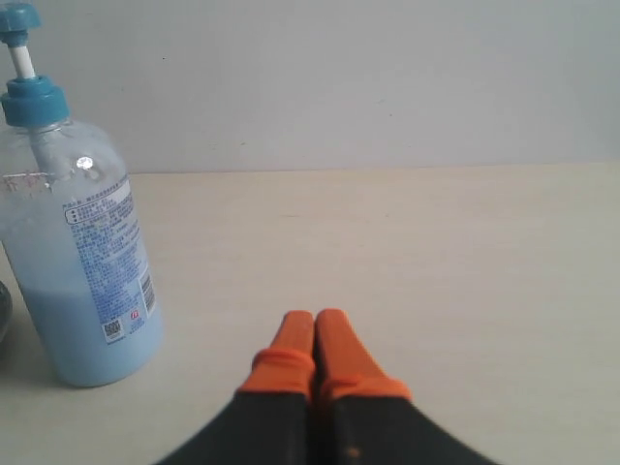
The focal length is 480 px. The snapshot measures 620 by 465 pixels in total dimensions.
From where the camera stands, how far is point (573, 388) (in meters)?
0.34

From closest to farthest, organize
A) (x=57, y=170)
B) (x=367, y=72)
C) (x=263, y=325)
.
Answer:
(x=57, y=170)
(x=263, y=325)
(x=367, y=72)

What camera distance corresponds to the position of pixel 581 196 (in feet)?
1.93

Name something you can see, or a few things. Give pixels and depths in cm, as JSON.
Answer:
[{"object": "blue bottle", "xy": [83, 253], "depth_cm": 30.2}]

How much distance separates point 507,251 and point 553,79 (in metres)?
0.27

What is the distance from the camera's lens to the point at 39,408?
33.9 centimetres

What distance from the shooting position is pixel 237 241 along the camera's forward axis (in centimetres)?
52.0

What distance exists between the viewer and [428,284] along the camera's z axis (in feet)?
1.46

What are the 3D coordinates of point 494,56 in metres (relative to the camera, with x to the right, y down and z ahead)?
(0.231, -0.196, 0.600)

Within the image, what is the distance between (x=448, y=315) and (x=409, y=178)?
271mm

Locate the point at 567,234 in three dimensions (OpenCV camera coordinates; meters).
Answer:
(0.276, 0.023, 0.514)

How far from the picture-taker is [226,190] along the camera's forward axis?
629 mm

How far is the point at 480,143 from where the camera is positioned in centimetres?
66.3

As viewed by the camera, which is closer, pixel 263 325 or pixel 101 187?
pixel 101 187

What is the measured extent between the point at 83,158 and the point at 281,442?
0.27 m

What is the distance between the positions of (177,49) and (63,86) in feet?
0.54

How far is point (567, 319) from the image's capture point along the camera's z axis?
1.318 feet

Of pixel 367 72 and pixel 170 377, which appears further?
pixel 367 72
